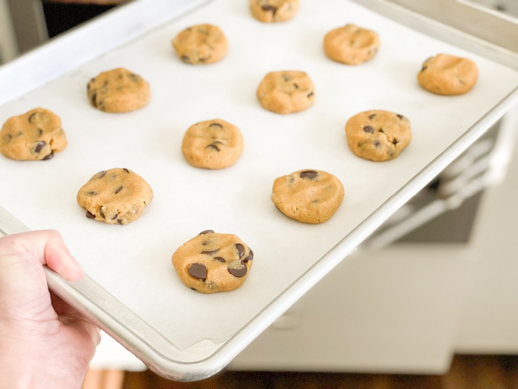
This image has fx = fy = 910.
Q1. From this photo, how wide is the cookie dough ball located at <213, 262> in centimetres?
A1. 5.2 centimeters

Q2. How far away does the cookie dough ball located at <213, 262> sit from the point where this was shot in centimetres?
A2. 60.5 centimeters

